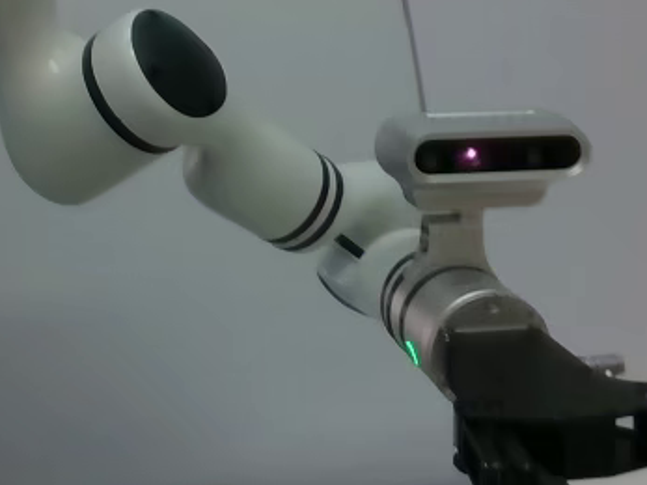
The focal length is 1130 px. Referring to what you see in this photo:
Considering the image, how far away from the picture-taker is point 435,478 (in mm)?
962

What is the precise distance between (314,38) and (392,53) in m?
0.065

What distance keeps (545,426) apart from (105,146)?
0.790 feet

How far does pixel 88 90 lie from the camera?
20.99 inches

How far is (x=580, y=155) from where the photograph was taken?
21.24 inches

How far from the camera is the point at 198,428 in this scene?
94.0 cm

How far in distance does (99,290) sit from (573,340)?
0.393 metres

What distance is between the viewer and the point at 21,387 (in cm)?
92.5

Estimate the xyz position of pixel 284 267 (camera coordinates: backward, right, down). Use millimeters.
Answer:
(-933, -32, 21)

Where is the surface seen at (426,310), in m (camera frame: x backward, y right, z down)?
(-0.551, 0.049, 0.033)

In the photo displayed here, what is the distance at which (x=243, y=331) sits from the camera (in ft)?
3.070

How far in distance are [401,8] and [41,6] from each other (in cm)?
43.6

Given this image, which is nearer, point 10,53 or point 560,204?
point 10,53

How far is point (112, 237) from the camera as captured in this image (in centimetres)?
91.8

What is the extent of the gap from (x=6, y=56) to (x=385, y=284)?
22.9cm

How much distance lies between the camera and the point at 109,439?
0.935 meters

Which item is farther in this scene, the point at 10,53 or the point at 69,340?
the point at 69,340

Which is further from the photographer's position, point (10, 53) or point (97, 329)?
point (97, 329)

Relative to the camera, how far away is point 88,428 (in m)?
0.933

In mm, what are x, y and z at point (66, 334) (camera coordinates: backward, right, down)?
(-923, -212, 76)

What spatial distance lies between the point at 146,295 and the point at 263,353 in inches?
4.27
